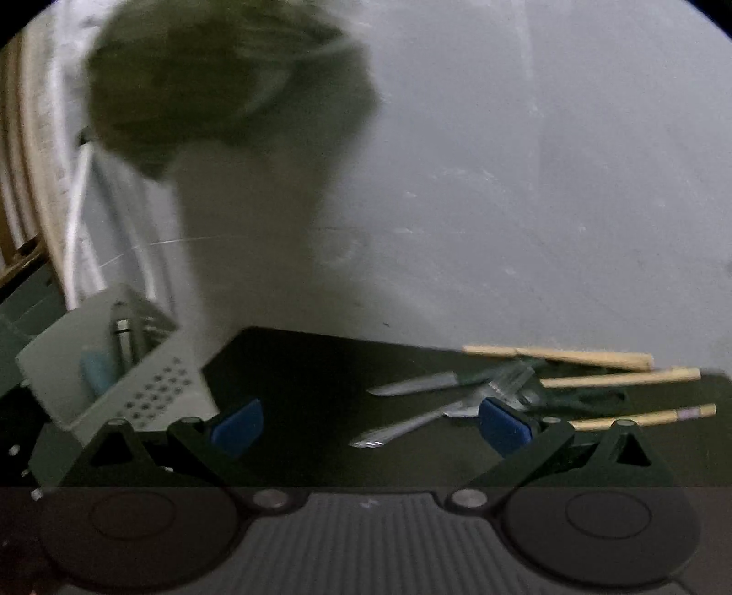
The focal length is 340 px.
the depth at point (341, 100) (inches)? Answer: The camera sees point (341, 100) at a depth of 11.1 in.
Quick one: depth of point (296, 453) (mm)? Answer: The estimated depth of point (296, 453) from the camera is 288 mm.
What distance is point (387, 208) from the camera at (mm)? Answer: From the viewpoint of this photo, point (387, 208) is 330 mm away.
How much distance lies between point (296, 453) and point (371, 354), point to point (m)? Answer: The distance from point (296, 453) to point (371, 354) is 0.158 m.
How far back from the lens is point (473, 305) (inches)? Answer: Point (473, 305) has a depth from the camera of 13.9 in.
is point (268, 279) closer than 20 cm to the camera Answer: No
